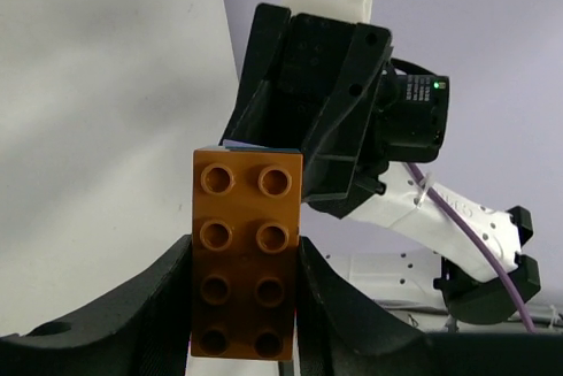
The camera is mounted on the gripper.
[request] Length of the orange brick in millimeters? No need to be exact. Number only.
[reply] 60
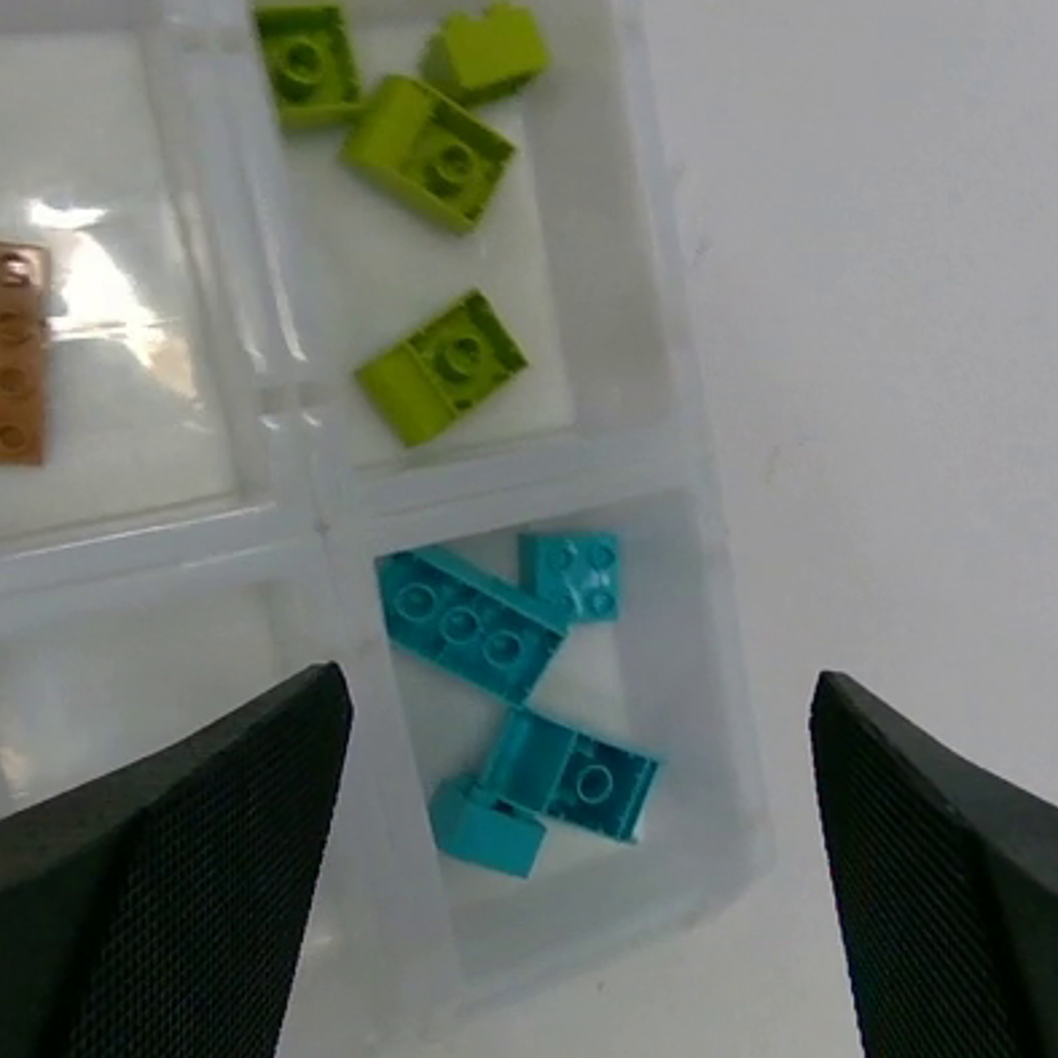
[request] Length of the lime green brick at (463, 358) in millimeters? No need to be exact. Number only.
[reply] 50
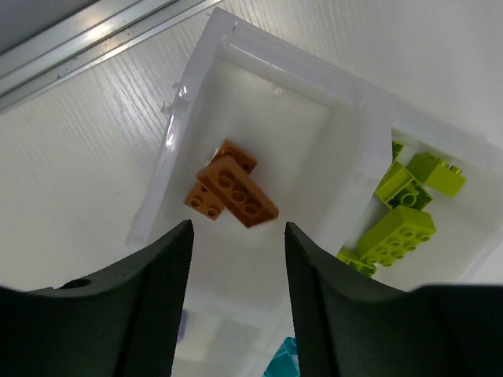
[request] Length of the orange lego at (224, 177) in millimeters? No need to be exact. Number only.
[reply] 61
